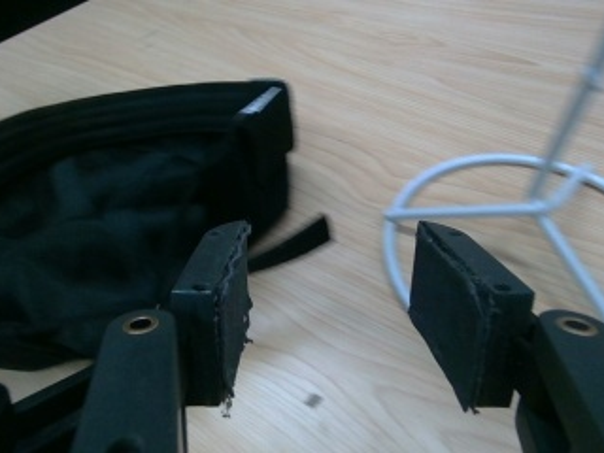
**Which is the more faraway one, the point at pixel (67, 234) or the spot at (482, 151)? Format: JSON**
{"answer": "spot at (482, 151)"}

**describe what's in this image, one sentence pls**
Two dark gripper fingers reach over a light table with a black fabric item that looks like a pouch on the left and a pale wire stand with a round base on the right.

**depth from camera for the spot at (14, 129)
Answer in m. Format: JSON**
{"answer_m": 0.244}

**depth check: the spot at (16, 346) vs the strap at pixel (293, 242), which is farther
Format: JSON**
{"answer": "strap at pixel (293, 242)"}

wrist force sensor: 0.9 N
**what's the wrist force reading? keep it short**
0.9 N

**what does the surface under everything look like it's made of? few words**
wood or wood-look laminate

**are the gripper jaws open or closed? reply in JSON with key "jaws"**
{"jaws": "open"}

